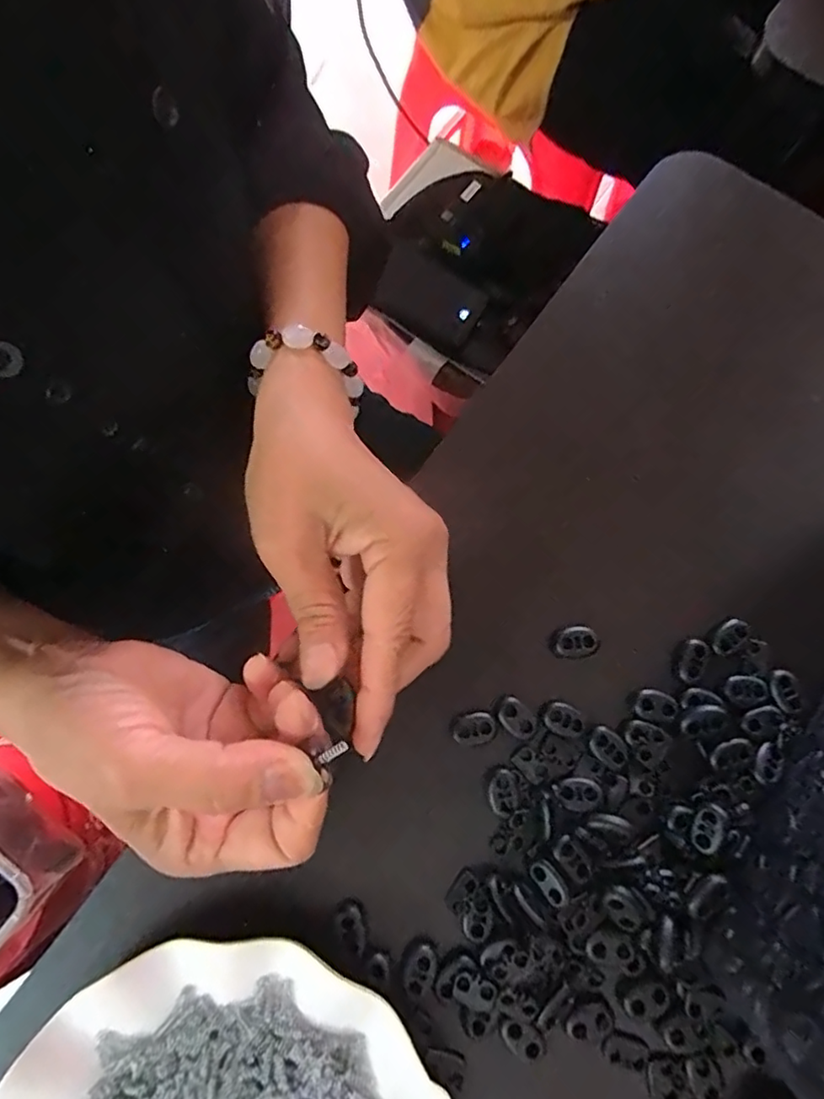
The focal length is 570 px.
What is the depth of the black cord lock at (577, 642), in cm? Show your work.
Edge pixels: (549, 642), (600, 642)
Actual size: about 2.5 cm
Apparent size = 600 - 549 = 51 px
Depth = focal length * actual size / apparent size = 570 * 2.5 / 51 = 27.9 cm
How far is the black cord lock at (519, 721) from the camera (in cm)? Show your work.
Edge pixels: (499, 704), (533, 733)
Actual size: about 2.1 cm
Apparent size = sqrt((533 - 499)^2 + (733 - 704)^2) = 45 px
Depth = focal length * actual size / apparent size = 570 * 2.1 / 45 = 26.6 cm
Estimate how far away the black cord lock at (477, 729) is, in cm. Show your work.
Edge pixels: (451, 728), (497, 728)
Actual size: about 2.2 cm
Apparent size = 497 - 451 = 46 px
Depth = focal length * actual size / apparent size = 570 * 2.2 / 46 = 27.3 cm
